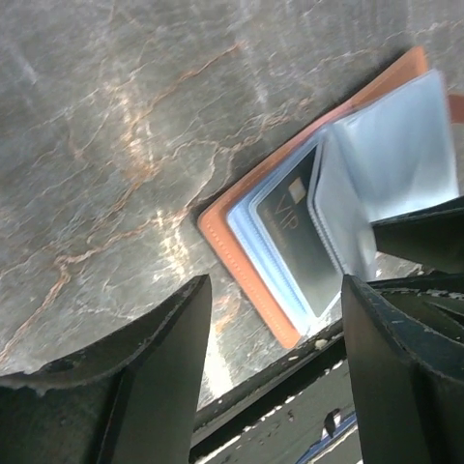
### Is the thin dark grey credit card on the gripper's line, within 4 centimetres? Yes or no?
yes

### With 3 centimetres more along my pointing direction, would I still be short of the thin dark grey credit card? Yes or no?
yes

